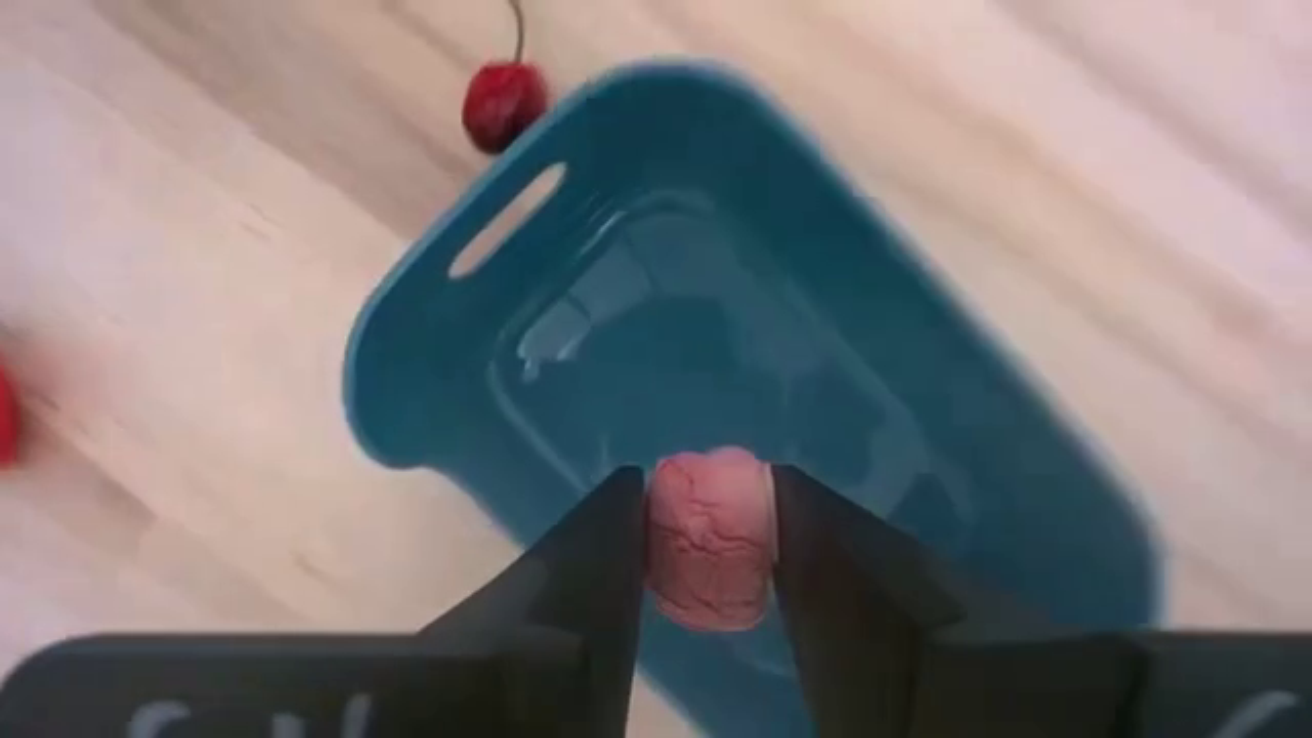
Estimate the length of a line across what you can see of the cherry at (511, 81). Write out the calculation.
Real size ≈ 1.7 cm
Opposite edges: (482, 68), (548, 98)
Size in pixels = √((548 − 482)² + (98 − 68)²) = 72 px
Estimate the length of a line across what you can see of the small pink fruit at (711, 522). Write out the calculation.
Real size ≈ 2.6 cm
Opposite edges: (711, 452), (711, 630)
Size in pixels = 630 − 452 = 178 px
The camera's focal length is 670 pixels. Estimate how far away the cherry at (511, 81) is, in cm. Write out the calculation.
Distance = focal length × real size ÷ size in pixels = 670 × 1.7 ÷ 72 = 15.8 cm
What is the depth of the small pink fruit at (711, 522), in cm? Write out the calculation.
Distance = focal length × real size ÷ size in pixels = 670 × 2.6 ÷ 178 = 9.8 cm
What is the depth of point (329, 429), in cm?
19.0
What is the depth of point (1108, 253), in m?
0.179
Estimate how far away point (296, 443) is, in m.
0.191
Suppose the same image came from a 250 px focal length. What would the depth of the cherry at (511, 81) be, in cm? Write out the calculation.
Distance = focal length × real size ÷ size in pixels = 250 × 1.7 ÷ 72 = 5.9 cm
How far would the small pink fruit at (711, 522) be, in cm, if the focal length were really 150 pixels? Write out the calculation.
Distance = focal length × real size ÷ size in pixels = 150 × 2.6 ÷ 178 = 2.2 cm
